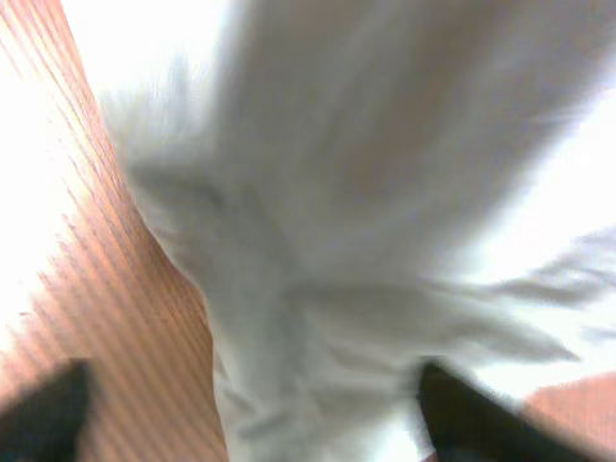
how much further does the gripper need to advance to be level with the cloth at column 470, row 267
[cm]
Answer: I'd say 7.8 centimeters.
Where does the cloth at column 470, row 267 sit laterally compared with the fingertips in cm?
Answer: Estimate: 9.0 centimeters right.
